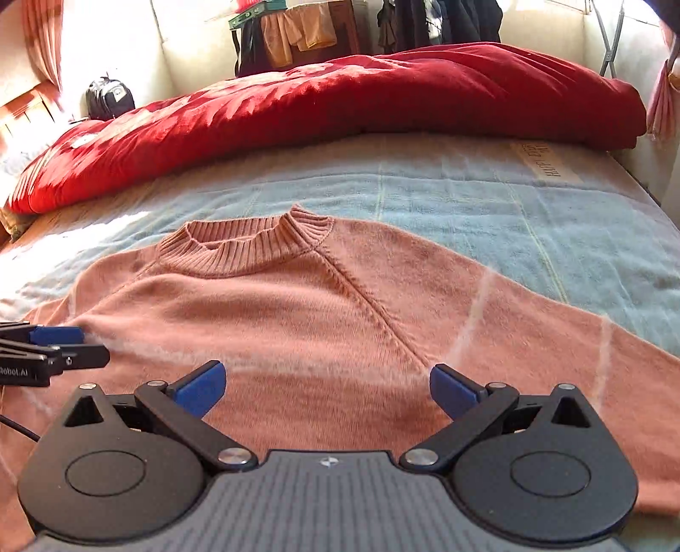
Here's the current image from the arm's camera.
farther from camera (the pale blue bed cover at (489, 200) vs the surface at (412, 338))	pale blue bed cover at (489, 200)
farther from camera (the surface at (466, 381) vs the surface at (428, 353))	surface at (428, 353)
farther from camera (the surface at (508, 426) vs the surface at (453, 225))	surface at (453, 225)
farther from camera (the surface at (90, 290) vs the surface at (409, 81))	surface at (409, 81)
